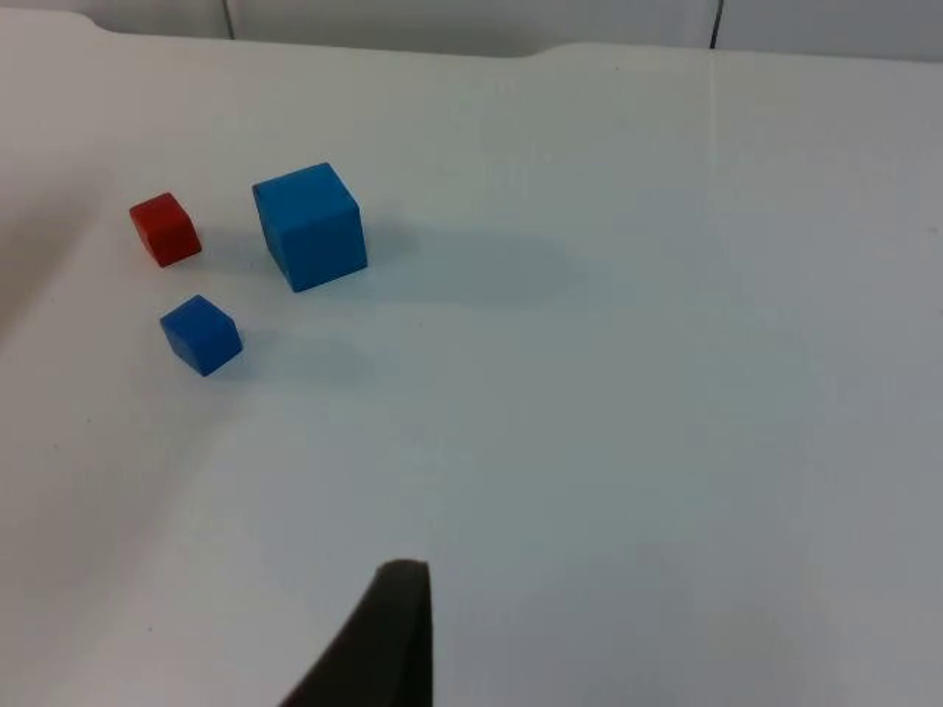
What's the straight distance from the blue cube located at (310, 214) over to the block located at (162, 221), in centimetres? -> 10.2 centimetres
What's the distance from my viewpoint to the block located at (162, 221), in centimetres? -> 55.2 centimetres
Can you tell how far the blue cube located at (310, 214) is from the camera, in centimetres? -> 51.7 centimetres
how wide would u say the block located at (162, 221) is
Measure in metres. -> 0.032 metres
